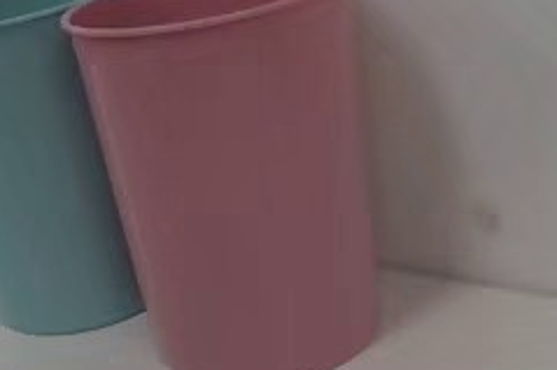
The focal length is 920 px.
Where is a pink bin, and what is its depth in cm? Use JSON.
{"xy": [231, 138], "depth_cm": 47.2}
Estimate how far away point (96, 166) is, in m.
0.595
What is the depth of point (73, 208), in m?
0.604
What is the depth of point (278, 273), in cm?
51.3
